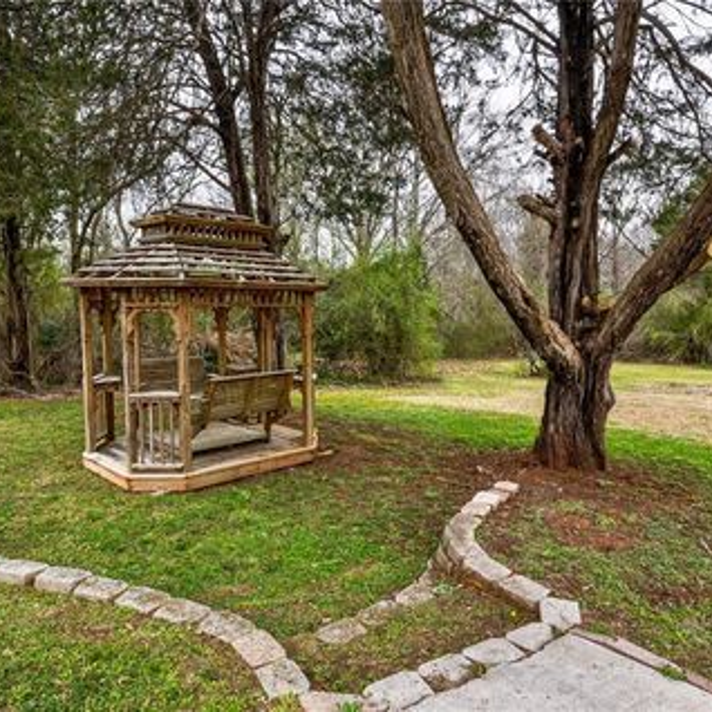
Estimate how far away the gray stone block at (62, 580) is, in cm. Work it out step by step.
Endpoints: (33, 585), (92, 574)
Physical size ≈ 33.7 cm
Size in the image = √((92 - 33)² + (585 - 574)²) = 60 px
Focal length ≈ 560 px
Depth = focal length × physical size / size in the image = 560 × 33.7 / 60 = 314.5 cm
